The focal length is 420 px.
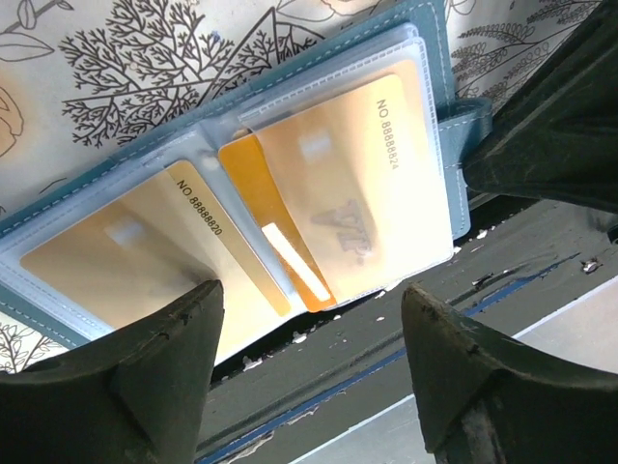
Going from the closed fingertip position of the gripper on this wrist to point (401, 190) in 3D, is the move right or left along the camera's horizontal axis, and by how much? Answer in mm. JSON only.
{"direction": "right", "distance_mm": 31}

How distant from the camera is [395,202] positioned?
0.142m

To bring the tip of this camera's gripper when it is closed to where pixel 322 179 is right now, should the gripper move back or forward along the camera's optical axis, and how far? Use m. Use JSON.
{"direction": "back", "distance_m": 0.020}

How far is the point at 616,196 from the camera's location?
115 millimetres

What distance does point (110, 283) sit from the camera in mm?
139

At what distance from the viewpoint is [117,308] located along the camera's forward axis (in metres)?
0.147

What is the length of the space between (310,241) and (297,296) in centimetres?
3.1

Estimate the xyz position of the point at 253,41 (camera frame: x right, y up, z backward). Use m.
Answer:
(-0.015, 0.050, -0.109)

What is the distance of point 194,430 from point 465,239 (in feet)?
0.468

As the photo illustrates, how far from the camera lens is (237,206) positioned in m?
0.129

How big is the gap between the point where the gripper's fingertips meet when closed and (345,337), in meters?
0.075

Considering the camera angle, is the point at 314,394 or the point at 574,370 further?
the point at 314,394

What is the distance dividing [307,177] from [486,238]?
0.115 m

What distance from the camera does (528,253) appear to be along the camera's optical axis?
0.220 metres

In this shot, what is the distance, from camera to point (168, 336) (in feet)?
0.308

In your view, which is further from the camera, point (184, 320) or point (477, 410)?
point (184, 320)

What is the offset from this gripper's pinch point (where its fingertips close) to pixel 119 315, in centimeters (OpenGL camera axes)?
(-6.9, -1.0, -0.1)

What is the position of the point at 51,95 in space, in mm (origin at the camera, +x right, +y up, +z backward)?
(-63, 33, -101)

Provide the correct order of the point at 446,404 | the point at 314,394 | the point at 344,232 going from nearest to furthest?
1. the point at 446,404
2. the point at 344,232
3. the point at 314,394

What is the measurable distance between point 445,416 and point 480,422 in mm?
21

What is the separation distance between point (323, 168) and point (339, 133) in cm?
1.2

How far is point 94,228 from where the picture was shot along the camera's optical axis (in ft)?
0.397

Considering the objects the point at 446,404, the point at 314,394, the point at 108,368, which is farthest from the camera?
the point at 314,394

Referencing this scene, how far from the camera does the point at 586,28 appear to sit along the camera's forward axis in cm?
11.5

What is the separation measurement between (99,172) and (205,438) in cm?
17.2

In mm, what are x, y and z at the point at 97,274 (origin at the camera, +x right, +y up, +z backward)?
(-68, -14, -134)

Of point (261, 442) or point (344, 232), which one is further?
point (261, 442)
